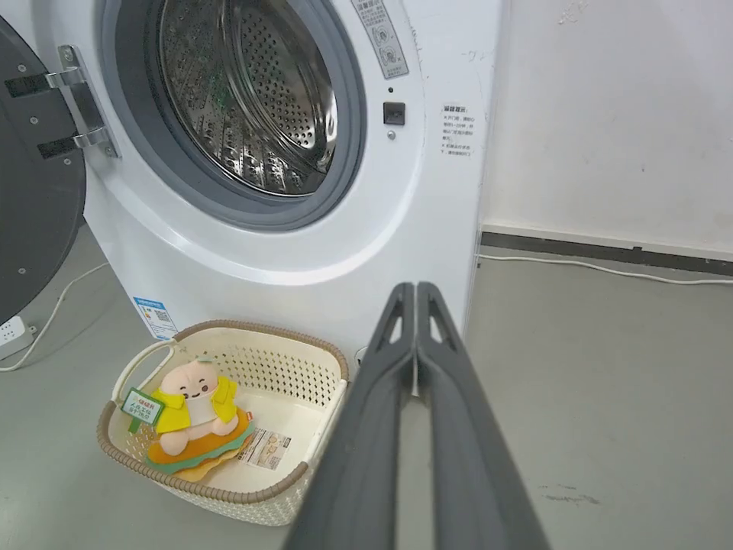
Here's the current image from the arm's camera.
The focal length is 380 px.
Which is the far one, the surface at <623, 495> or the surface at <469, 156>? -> The surface at <623, 495>.
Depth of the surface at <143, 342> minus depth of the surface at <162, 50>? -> 31.2 centimetres.
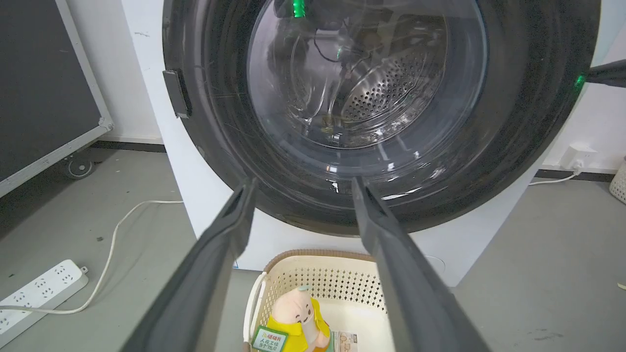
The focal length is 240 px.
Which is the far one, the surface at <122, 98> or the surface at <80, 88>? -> The surface at <122, 98>.
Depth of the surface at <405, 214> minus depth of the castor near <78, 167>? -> -53.9 centimetres.
